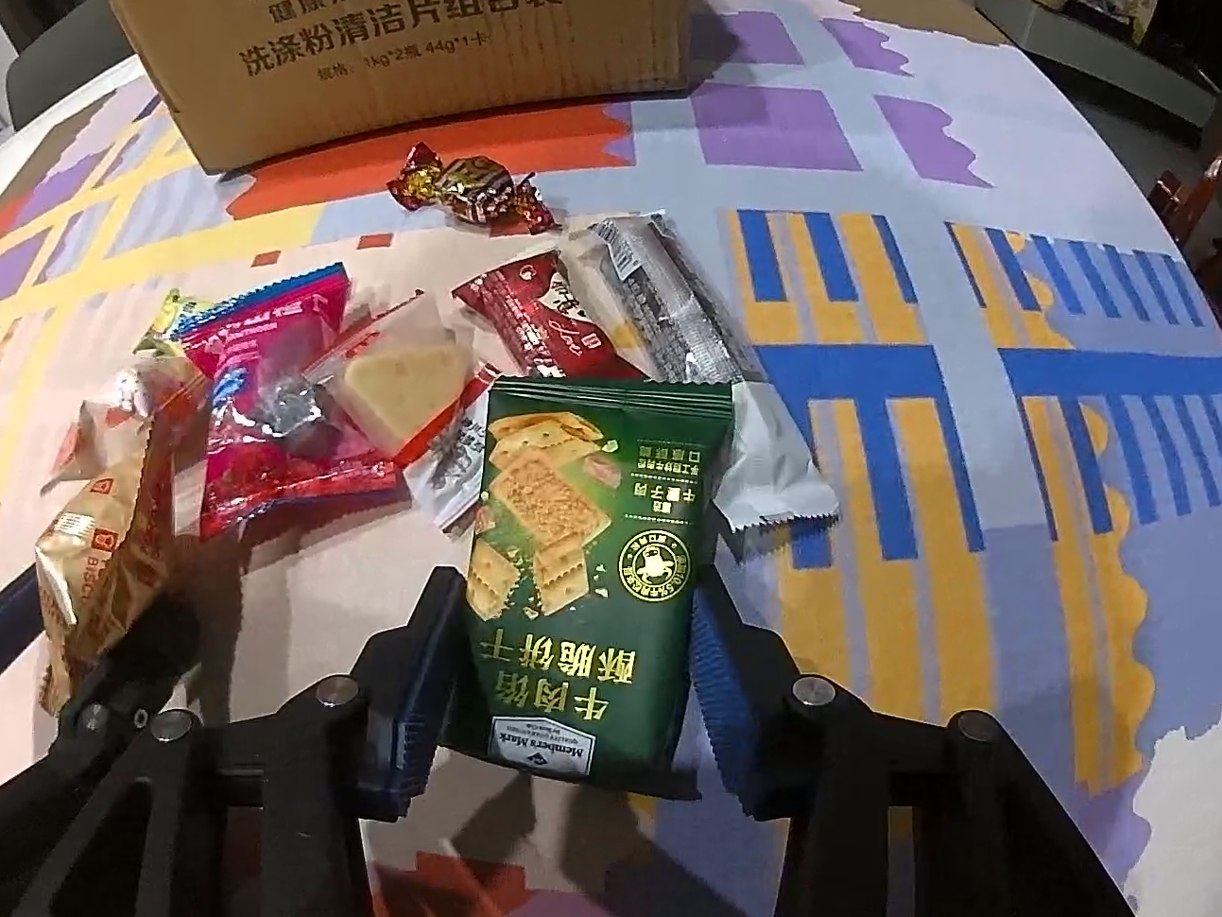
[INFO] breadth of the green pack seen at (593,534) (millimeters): 43
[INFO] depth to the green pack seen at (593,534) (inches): 4.3
